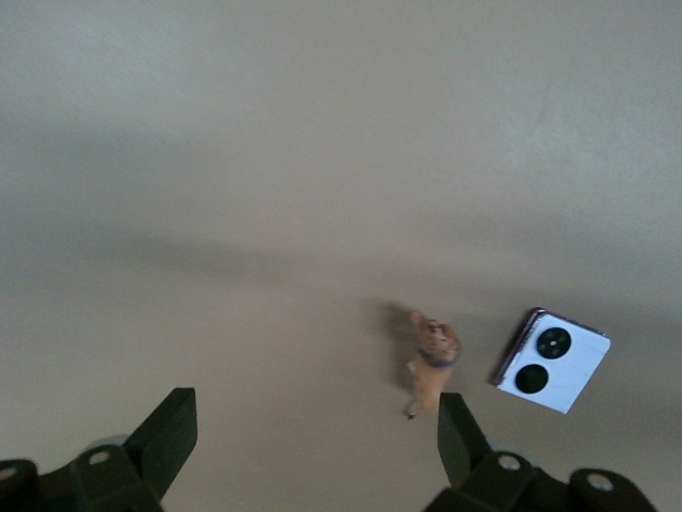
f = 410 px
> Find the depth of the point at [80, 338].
0.388 metres
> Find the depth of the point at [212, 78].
0.324 metres
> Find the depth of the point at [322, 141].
0.336 metres
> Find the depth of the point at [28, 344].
0.390 metres
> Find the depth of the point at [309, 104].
0.329 metres
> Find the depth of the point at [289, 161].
0.341 metres
